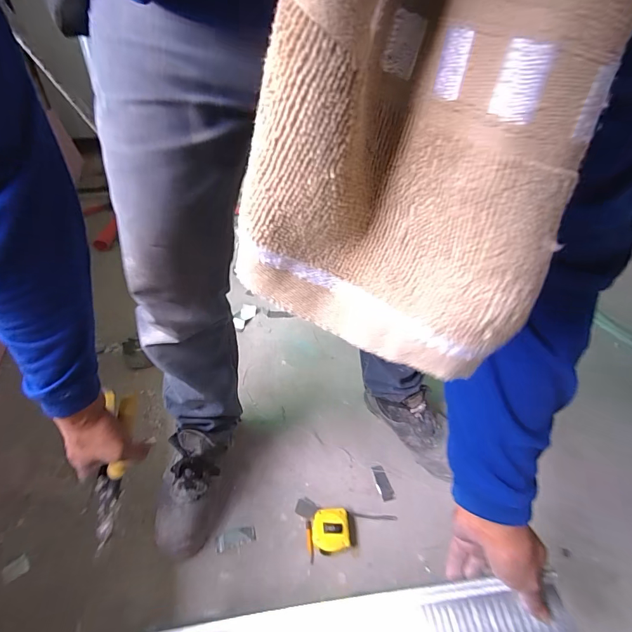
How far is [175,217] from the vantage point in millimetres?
419

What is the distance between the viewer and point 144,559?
61.2 centimetres

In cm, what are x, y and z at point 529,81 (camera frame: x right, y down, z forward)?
(4.5, -4.9, 7.5)

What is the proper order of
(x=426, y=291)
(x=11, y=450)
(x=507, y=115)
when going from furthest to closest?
(x=11, y=450)
(x=426, y=291)
(x=507, y=115)

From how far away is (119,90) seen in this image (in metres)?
0.368

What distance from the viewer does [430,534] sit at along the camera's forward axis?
2.198ft

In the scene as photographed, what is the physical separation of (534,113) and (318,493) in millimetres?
751

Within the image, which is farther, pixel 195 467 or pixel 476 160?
pixel 195 467

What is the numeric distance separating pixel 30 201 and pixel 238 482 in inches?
24.51

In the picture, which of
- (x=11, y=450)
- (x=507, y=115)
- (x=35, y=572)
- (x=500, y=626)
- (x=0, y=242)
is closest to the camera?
(x=507, y=115)

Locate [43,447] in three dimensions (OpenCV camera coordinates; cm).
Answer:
(-54.6, 26.2, 71.5)

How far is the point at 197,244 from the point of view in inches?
17.63

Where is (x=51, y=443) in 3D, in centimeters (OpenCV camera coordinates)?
(-53.3, 25.8, 72.0)

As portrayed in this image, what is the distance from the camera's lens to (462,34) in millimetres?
83

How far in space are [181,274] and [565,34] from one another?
44.1 centimetres

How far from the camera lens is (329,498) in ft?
2.312

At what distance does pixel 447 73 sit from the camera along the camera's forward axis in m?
0.089

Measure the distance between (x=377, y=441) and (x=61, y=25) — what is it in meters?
0.844

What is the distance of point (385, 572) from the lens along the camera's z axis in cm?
62.4

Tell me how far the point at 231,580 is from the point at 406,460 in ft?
1.320

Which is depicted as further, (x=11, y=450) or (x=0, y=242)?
(x=11, y=450)

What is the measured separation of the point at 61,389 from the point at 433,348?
384 mm

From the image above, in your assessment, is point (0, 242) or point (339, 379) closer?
point (0, 242)
